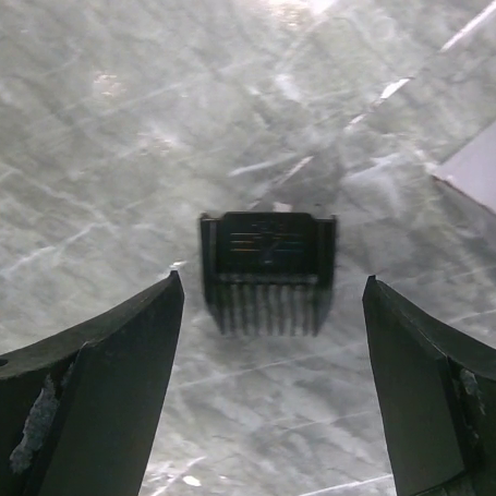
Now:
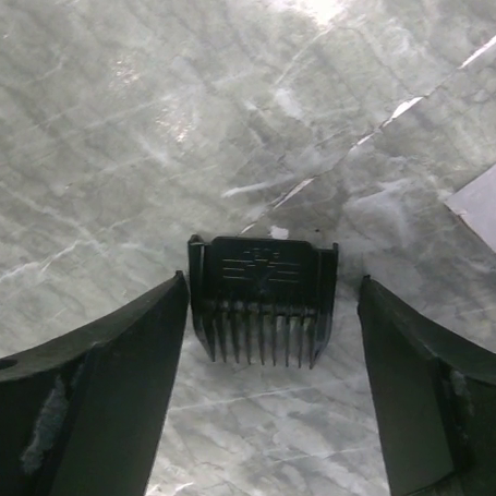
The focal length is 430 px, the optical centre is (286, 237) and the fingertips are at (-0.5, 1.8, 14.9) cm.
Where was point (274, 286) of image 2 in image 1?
[279, 257]
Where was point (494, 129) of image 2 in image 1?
[473, 105]
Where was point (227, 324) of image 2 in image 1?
[236, 296]
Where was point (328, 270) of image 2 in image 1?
[328, 241]
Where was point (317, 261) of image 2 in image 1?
[318, 231]
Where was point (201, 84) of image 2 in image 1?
[208, 72]
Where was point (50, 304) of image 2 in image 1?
[65, 287]
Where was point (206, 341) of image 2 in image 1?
[218, 314]
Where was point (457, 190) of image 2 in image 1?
[442, 162]
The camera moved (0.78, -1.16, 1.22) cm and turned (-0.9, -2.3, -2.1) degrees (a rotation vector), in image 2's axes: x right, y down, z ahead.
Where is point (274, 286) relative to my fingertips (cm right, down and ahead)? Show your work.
In image 1: (279, 257)
Lens distortion: small
With the camera's turn undone = (279, 257) rotated by (0.9, 2.3, 2.1) degrees = (296, 250)
Shift in y = 250 - 286 = -36 px
Pixels from centre = 250 - 237 = 13 px
Depth = (focal length × move down - pixels from centre × move ahead) / shift = (430 × (-1.16) - 13 × 1.22) / (-36) = (-498.8 - 15.86) / (-36) = -514.66 / (-36) = 14.3 cm
Right of the camera = (x - centre x) × depth / focal length = (274 - 286) × 14.3 / 430 = -0.4 cm
Down from the camera = (y - centre y) × depth / focal length = (286 - 237) × 14.3 / 430 = 1.6 cm
From the fingertips = (right, down, depth) - fingertips = (-0.4, 1.6, 14.3) - (-0.5, 1.8, 14.9) = (0.1, -0.2, -0.6) cm
Would closing now pinch that exact spot? yes
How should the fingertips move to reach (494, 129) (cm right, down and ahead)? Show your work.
In image 1: (473, 105)
Lens distortion: small
With the camera's turn undone = (473, 105) rotated by (0.9, 2.3, 2.1) degrees = (500, 102)
Shift in y = 102 - 129 = -27 px
Pixels from centre = 102 - 237 = -135 px
Depth = (focal length × move down - pixels from centre × move ahead) / shift = (430 × (-1.16) - (-135) × 1.22) / (-27) = (-498.8 - (-164.7)) / (-27) = -334.1 / (-27) = 12.4 cm
Right of the camera = (x - centre x) × depth / focal length = (494 - 286) × 12.4 / 430 = 6.0 cm
Down from the camera = (y - centre y) × depth / focal length = (129 - 237) × 12.4 / 430 = -3.1 cm
From the fingertips = (right, down, depth) - fingertips = (6.0, -3.1, 12.4) - (-0.5, 1.8, 14.9) = (6.5, -4.9, -2.5) cm
Would closing now pinch that exact spot? no
